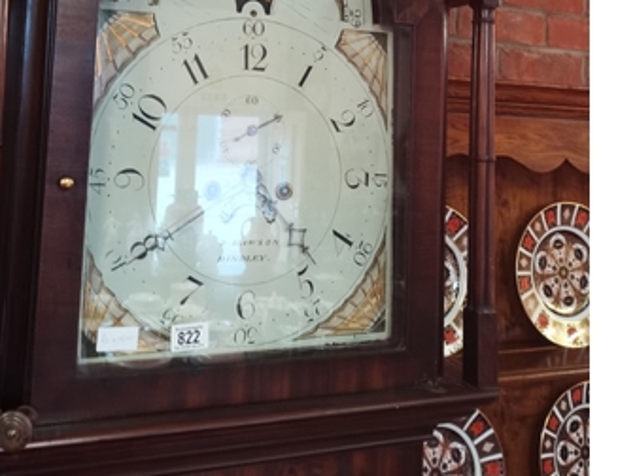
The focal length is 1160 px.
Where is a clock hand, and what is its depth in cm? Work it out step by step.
Position in the image: (276, 214)
Edges: (256, 174), (314, 263)
Size in pixels = sqrt((314 - 256)^2 + (263 - 174)^2) = 106 px
True size ≈ 10.8 cm
Distance = focal length * true size / size in pixels = 1160 * 10.8 / 106 = 118.2 cm
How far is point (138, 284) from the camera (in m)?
1.128
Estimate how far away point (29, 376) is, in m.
1.072
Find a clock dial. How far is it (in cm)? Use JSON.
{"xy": [239, 148], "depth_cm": 117.3}
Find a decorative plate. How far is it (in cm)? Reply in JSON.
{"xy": [567, 458], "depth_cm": 170.3}
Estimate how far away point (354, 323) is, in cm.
120.9
